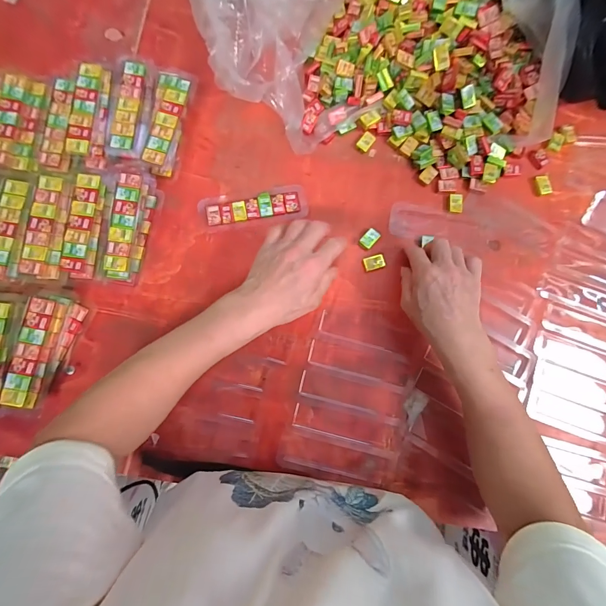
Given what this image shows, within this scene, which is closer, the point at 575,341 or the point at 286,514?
the point at 286,514

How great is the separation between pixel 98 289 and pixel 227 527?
311 millimetres

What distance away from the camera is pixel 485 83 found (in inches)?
17.54

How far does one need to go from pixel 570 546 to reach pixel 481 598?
97mm

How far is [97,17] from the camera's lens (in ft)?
1.515

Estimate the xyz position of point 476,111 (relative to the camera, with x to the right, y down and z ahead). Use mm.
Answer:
(235, -260, 452)

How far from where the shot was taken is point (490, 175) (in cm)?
44.7

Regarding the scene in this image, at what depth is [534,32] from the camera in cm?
39.5

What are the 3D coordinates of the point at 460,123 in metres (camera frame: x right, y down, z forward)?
(0.208, -0.238, 0.441)

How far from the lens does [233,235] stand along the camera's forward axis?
1.391 ft

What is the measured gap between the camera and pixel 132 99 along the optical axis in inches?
16.13

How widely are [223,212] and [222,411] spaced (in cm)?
24.9

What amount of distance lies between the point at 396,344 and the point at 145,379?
291 mm

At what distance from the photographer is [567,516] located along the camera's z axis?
304 mm

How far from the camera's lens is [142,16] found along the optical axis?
0.469 m

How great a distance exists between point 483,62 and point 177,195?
0.434 m

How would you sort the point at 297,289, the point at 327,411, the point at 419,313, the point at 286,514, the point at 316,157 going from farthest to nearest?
the point at 316,157, the point at 327,411, the point at 419,313, the point at 297,289, the point at 286,514

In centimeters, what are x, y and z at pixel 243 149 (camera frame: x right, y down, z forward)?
(-8.3, -21.1, 45.0)

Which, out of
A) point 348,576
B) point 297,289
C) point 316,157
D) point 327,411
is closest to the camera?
point 348,576

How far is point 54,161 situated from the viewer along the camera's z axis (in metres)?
0.403

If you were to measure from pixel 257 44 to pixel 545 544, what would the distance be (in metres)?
0.581

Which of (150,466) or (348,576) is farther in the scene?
(150,466)

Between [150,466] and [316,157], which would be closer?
[150,466]
